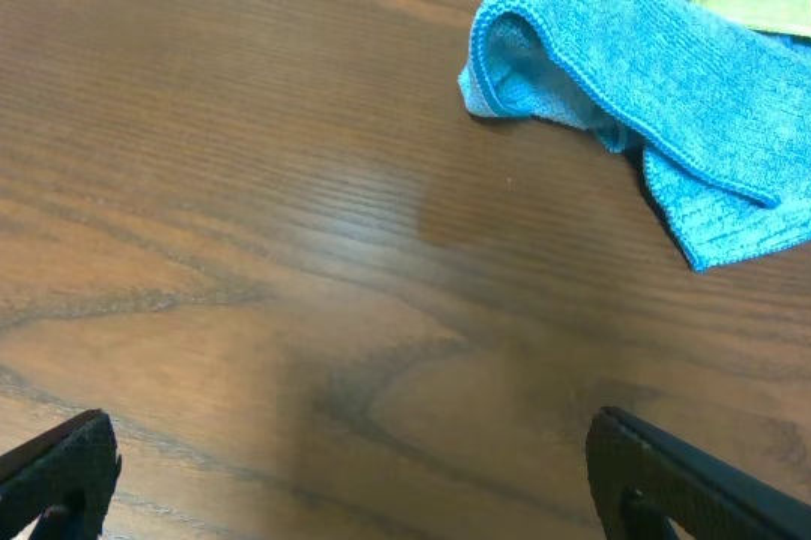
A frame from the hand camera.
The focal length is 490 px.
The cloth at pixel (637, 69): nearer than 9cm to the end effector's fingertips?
no

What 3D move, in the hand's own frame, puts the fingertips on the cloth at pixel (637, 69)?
right by 11.8cm, up by 6.3cm, forward by 14.1cm

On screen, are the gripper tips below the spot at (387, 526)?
no

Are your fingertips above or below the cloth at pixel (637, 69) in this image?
below

